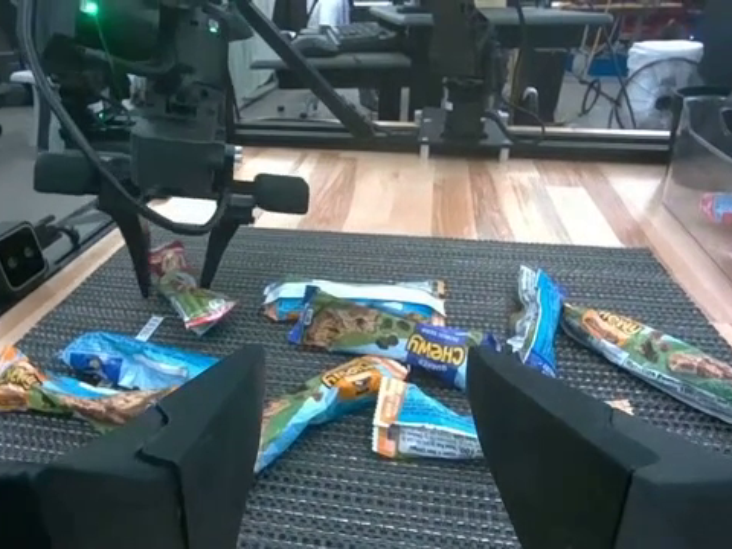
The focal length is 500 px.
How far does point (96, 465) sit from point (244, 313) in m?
0.314

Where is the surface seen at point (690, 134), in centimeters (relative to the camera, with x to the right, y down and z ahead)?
(30.9, -13.4, 50.4)

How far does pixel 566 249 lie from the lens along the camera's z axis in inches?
18.58

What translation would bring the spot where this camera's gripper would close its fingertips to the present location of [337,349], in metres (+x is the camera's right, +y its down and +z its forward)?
(-0.019, 0.030, 0.212)

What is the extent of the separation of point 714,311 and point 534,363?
0.191 meters

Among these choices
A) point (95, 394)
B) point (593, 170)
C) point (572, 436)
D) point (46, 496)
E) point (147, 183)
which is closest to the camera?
point (46, 496)

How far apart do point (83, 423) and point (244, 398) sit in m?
0.227

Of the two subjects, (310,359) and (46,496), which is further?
(310,359)

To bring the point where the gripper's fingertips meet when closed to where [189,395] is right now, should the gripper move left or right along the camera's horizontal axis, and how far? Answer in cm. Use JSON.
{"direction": "left", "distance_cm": 2.8}

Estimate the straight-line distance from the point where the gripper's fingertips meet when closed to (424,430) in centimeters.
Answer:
15.7

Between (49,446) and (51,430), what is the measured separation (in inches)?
0.44

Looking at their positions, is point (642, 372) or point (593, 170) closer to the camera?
point (642, 372)

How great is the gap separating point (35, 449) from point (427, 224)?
38.5cm

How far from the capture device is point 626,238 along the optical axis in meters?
0.498

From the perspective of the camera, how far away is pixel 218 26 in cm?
32.9

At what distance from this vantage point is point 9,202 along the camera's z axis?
2.301m

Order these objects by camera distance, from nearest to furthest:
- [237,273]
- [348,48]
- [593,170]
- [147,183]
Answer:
[147,183] → [237,273] → [593,170] → [348,48]

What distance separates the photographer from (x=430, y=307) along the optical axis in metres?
0.348

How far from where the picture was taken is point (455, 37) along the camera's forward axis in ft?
2.035

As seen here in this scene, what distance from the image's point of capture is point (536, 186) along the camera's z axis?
24.61 inches

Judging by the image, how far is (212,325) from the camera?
0.345 metres

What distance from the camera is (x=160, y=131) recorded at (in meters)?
0.292

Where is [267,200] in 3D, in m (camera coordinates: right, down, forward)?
(-0.072, -0.054, 0.357)

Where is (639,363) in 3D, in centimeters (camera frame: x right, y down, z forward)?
(16.6, 5.4, 31.7)

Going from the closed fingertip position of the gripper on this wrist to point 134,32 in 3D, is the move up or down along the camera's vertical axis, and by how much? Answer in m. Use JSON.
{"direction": "up", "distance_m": 0.163}

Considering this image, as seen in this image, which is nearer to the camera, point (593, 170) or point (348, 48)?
point (593, 170)

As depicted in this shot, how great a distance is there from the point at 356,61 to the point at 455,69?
519 mm
